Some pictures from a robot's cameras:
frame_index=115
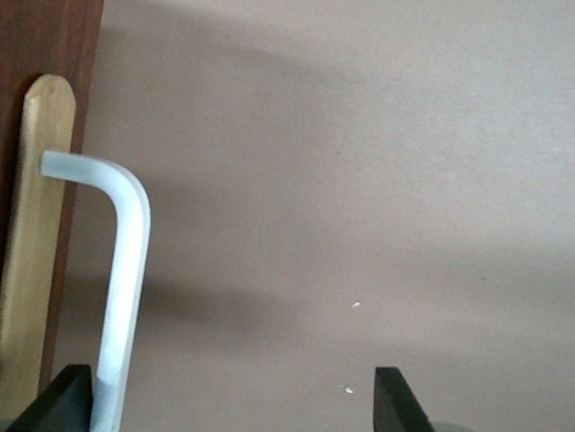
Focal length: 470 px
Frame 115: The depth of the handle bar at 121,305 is 13.7 centimetres.
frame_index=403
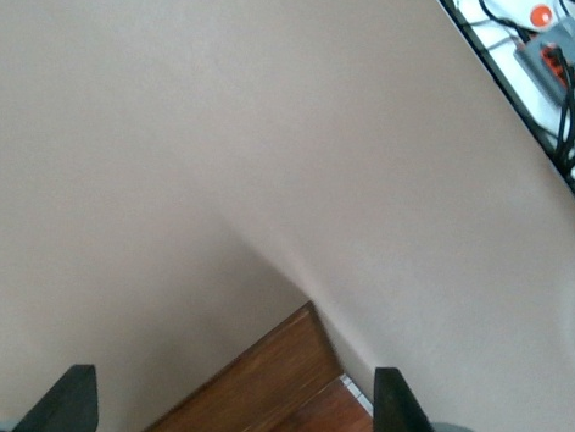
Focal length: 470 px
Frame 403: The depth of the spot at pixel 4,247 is 57.9 centimetres.
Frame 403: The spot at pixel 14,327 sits 59.1 centimetres from the camera.
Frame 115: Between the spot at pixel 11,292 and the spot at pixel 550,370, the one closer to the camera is the spot at pixel 11,292.
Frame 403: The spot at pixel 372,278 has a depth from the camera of 62.7 centimetres.
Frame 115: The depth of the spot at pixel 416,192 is 28.2 centimetres.
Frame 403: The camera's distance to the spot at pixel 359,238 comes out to 61.9 centimetres.
